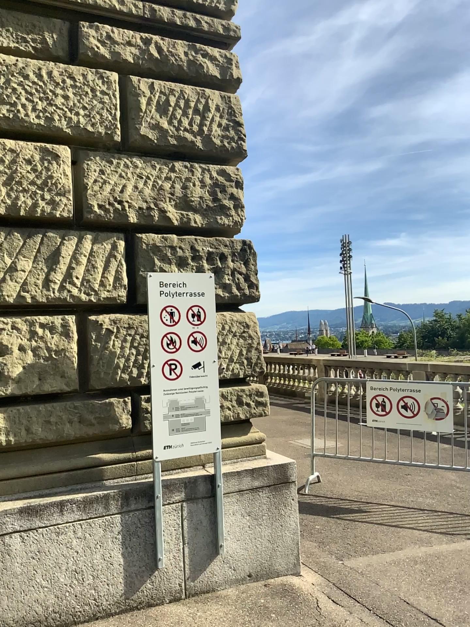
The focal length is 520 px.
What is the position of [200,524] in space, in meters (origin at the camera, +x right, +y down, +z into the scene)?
(-0.20, 1.30, 3.13)

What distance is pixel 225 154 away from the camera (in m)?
3.57

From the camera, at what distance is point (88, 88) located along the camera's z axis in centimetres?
321

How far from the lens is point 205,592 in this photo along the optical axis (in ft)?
10.4

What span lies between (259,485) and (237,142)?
229 centimetres

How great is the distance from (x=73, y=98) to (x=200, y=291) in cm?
140

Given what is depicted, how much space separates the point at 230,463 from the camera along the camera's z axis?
3.38 meters

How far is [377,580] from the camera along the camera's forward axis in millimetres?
3312

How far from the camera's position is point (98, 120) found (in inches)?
127

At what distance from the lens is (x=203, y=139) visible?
11.5ft

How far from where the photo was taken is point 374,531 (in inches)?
162

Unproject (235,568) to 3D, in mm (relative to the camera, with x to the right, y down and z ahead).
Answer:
(6, 1617, 3232)

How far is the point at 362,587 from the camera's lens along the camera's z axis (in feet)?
10.6

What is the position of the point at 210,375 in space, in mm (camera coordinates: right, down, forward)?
(-143, 415, 3186)

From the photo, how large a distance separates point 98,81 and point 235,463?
256 centimetres
